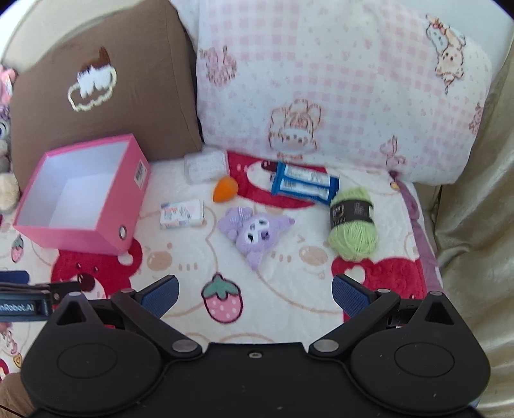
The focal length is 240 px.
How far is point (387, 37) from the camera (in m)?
0.258
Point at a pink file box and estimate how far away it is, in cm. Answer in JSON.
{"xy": [81, 202], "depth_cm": 45.8}
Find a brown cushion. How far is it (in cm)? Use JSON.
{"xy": [134, 58], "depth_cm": 31.9}
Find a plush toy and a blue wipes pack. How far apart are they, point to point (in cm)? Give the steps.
Plush toy: pixel (254, 234), depth ≈ 37.5 cm
Blue wipes pack: pixel (297, 182), depth ≈ 44.1 cm
Difference in the image plane ≈ 12.4 cm
Depth difference = 44.1 - 37.5 = 6.6 cm
Total distance = √(difference in the image plane² + depth difference²) = √(12.4² + 6.6²) = 14.0 cm
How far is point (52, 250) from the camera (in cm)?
40.0
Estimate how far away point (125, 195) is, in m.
0.384
